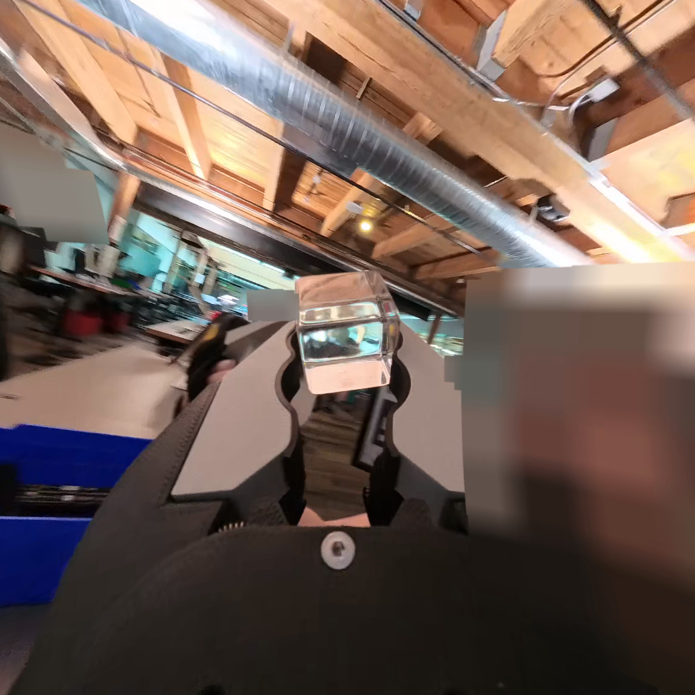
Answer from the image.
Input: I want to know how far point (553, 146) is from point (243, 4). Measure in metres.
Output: about 2.784 metres
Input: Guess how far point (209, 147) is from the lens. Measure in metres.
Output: about 4.971 metres
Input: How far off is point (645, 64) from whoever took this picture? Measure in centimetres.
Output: about 154.9 centimetres
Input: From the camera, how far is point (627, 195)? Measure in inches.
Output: about 113.8 inches
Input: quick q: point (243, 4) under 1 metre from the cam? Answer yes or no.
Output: no
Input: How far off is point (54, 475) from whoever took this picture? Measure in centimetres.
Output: about 44.7 centimetres
